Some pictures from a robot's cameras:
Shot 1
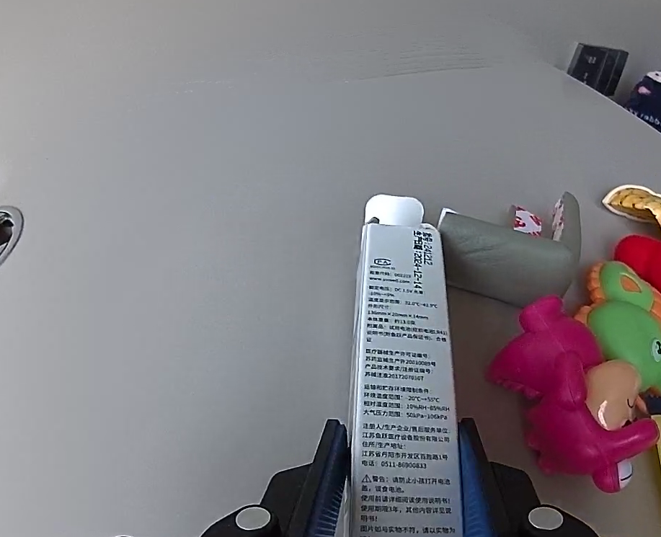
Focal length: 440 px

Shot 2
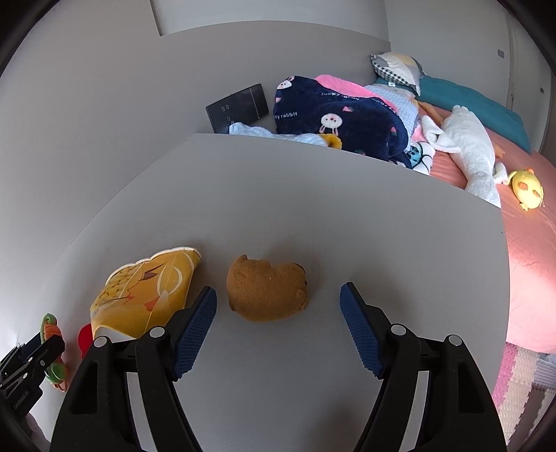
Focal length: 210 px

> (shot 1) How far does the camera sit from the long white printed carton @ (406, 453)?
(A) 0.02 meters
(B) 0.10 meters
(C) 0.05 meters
B
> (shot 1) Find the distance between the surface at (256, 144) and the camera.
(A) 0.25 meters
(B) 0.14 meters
A
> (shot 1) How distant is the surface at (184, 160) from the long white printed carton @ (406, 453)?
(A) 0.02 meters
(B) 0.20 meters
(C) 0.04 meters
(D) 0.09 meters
B
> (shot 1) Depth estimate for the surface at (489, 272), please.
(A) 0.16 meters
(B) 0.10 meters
A
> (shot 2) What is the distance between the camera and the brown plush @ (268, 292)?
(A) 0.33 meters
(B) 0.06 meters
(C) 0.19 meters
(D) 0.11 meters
D
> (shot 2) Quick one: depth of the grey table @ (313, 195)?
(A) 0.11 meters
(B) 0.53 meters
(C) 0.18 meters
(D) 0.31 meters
C
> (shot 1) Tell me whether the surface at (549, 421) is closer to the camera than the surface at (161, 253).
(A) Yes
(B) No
A
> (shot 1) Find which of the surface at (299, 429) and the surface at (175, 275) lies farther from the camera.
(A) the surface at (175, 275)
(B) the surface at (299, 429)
A
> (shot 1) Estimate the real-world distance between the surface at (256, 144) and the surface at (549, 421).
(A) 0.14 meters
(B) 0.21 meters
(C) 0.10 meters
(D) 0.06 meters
B
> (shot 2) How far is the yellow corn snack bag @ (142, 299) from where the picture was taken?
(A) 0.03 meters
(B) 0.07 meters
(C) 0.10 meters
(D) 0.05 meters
C
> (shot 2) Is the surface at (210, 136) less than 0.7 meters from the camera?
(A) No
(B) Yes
B
